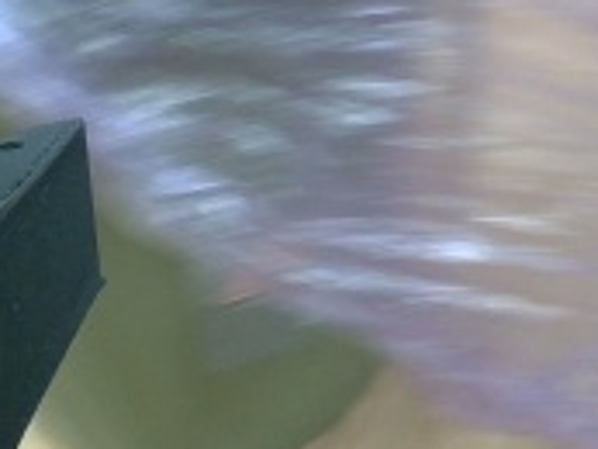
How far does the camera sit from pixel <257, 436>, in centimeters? 24.9 cm
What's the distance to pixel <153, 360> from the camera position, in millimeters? 204 mm
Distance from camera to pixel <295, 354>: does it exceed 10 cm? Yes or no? yes
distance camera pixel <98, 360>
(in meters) 0.205 m
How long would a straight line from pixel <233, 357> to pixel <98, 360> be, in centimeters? 3.6 cm
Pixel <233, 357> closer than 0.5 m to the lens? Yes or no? yes
